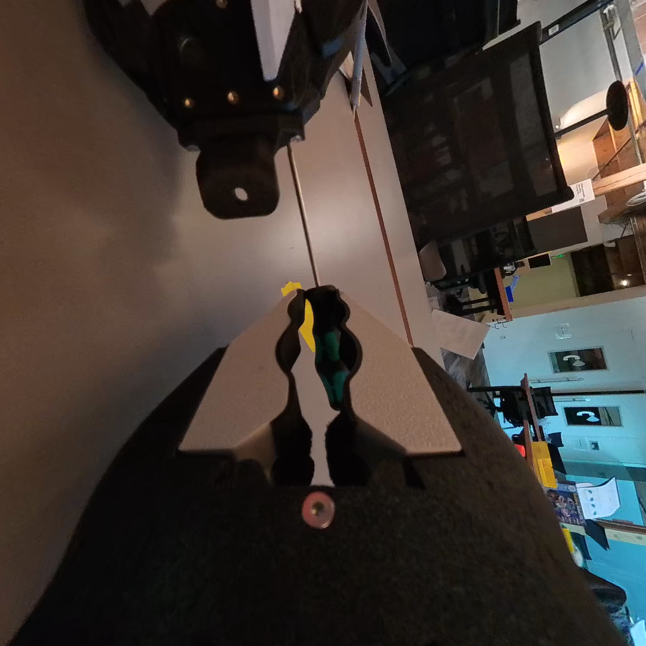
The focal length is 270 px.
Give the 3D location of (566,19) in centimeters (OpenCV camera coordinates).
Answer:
(98.3, -122.9, 109.6)

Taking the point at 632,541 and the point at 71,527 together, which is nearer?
the point at 71,527

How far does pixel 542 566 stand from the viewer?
46 millimetres

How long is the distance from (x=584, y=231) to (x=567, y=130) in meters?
1.440

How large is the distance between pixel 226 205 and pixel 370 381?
0.332ft

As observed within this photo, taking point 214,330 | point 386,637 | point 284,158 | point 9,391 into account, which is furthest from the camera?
point 284,158

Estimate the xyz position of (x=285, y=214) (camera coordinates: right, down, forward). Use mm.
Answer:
(-32, -91, 228)

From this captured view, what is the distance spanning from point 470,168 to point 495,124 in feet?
0.373

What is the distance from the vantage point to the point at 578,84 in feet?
14.056

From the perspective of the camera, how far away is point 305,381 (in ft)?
0.678

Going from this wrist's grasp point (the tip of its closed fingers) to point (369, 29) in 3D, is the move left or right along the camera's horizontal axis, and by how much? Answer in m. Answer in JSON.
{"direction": "right", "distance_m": 0.101}

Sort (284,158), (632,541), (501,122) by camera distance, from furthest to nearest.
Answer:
(632,541) > (501,122) > (284,158)

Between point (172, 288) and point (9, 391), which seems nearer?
point (9, 391)

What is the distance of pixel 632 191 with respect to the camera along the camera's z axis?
4.938 m

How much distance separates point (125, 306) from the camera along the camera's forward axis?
0.396 feet

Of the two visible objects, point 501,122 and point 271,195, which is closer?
point 271,195

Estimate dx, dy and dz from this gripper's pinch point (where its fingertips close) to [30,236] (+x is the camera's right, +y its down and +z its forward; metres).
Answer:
(-0.108, -0.017, -0.052)

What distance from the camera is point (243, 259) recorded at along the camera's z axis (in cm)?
18.2

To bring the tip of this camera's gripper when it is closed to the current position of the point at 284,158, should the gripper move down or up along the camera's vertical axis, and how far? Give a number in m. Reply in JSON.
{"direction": "up", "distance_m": 0.133}

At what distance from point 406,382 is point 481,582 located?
0.045m

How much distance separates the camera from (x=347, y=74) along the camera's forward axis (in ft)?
1.338

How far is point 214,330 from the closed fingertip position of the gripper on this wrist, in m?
0.064

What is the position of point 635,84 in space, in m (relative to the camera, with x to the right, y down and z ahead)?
(4.315, -3.296, 3.747)

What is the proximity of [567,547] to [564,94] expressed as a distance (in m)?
6.934

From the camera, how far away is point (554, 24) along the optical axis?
1.111 metres

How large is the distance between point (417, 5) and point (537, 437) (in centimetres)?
425.0

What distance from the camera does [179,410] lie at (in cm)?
7.3
